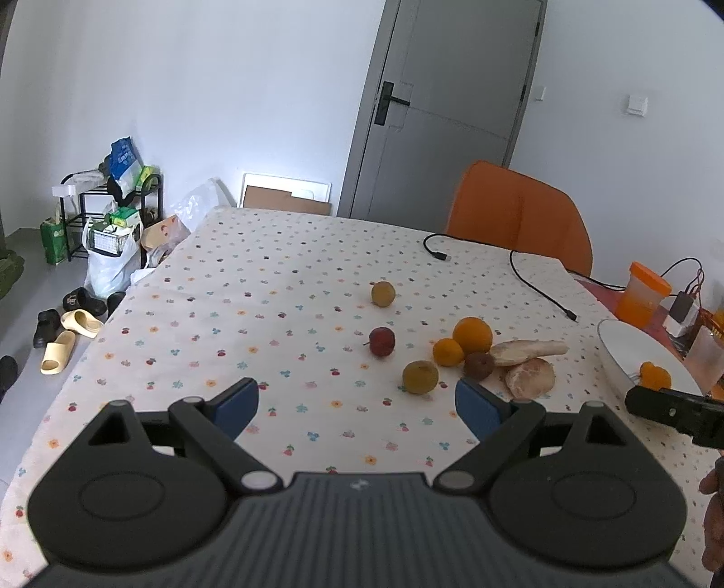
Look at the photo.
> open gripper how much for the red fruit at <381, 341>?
Best guess: 22 millimetres.
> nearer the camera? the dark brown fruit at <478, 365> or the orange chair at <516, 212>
That's the dark brown fruit.
